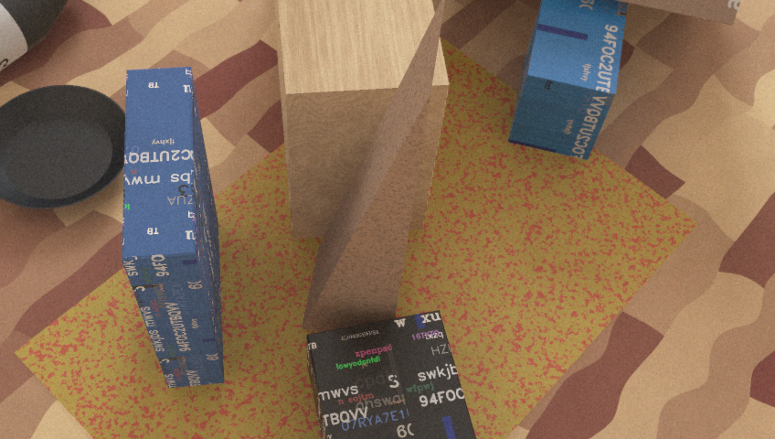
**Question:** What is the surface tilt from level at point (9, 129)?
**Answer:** around 39°

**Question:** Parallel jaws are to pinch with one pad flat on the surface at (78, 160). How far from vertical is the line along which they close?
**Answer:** around 0°

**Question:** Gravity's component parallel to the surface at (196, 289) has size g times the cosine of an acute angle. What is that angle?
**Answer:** around 0°

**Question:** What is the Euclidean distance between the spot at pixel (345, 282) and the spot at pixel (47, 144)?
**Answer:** around 217mm

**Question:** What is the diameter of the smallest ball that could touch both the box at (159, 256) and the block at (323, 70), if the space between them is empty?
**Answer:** around 41mm

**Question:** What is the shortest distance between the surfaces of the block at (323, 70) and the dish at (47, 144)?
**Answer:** around 86mm

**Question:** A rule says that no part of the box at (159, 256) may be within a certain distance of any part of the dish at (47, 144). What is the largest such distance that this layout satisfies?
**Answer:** around 37mm

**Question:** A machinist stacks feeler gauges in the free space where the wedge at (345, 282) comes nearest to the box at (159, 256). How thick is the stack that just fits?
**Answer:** around 41mm

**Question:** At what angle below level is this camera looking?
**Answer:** around 58°

